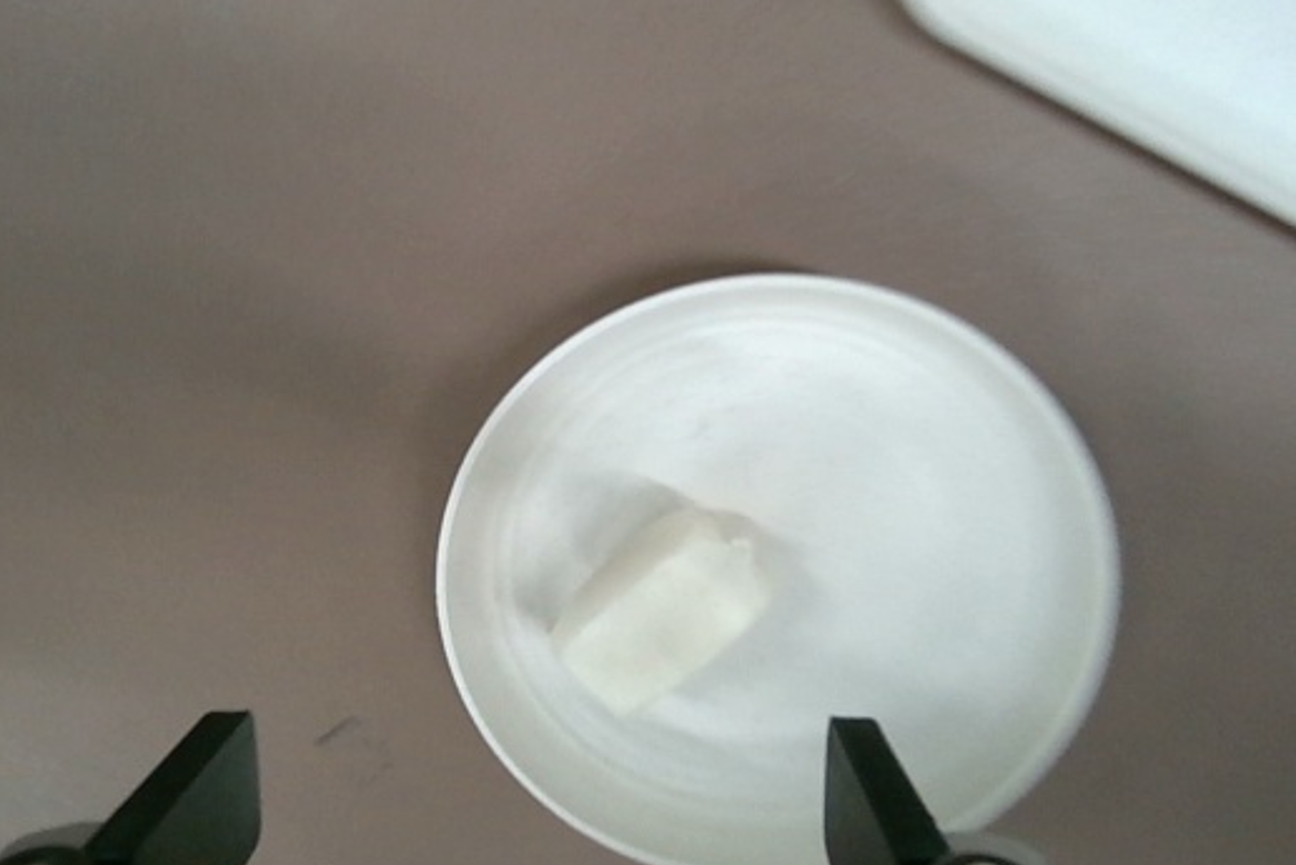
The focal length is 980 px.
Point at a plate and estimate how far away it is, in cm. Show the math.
Location: (921, 490)
Endpoints: (462, 691), (1090, 461)
Apparent size = sqrt((1090 - 462)**2 + (691 - 461)**2) = 669 px
Physical size ~ 19.5 cm
Distance from the camera = focal length * physical size / apparent size = 980 * 19.5 / 669 = 28.6 cm
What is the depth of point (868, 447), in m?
0.29
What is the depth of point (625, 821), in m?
0.31
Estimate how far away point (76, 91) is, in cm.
28.5
